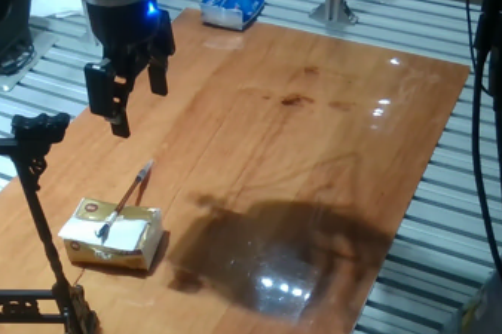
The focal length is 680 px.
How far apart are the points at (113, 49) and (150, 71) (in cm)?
11.3
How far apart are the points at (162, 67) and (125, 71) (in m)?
0.088
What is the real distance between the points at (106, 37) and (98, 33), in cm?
1.0
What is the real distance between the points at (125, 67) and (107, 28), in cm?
5.1
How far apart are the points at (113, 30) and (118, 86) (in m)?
0.068
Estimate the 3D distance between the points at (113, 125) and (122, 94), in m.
0.042
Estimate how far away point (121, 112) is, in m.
0.770
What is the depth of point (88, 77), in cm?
73.1
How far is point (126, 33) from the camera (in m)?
0.716
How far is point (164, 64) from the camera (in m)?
0.824
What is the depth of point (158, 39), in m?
0.832
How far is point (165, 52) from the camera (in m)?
0.829
